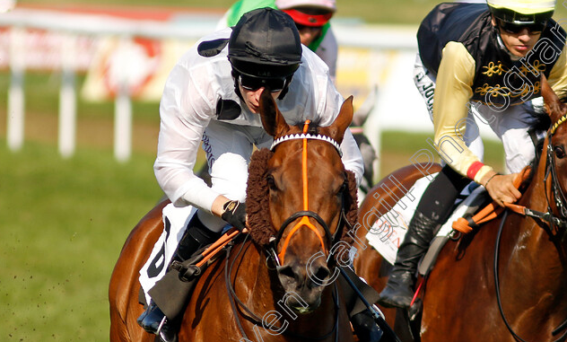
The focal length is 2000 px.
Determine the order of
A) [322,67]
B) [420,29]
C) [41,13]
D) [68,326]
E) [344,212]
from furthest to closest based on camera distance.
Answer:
[41,13]
[68,326]
[420,29]
[322,67]
[344,212]

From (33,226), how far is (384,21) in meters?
32.0

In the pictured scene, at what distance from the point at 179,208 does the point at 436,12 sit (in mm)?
2220

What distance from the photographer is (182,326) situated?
7.81 meters

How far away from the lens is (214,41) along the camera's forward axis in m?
8.03

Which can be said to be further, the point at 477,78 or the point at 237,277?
the point at 477,78

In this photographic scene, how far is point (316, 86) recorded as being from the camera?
783cm

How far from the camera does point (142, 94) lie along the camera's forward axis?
113 ft

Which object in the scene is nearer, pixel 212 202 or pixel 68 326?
pixel 212 202

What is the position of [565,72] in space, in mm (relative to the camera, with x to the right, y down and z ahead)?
(1321, -462, 9338)

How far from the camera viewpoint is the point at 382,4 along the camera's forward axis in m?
54.3

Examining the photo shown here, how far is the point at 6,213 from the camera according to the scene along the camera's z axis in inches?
785

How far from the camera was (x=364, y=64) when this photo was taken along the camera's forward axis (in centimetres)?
2537

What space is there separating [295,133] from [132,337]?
2.51 metres

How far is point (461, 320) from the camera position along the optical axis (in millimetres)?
8945

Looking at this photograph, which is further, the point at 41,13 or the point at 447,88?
the point at 41,13

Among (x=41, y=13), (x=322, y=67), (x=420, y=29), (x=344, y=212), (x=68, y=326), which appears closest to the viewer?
(x=344, y=212)

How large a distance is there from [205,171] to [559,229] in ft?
10.8

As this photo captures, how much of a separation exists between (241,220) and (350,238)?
1.40 feet

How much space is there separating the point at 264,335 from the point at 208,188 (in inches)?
26.4

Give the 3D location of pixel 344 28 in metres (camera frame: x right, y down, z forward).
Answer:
(0.79, -1.86, 26.09)

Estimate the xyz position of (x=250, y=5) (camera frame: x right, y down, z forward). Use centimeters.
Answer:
(-21, -103, 1253)

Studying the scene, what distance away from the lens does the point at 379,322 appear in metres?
8.28
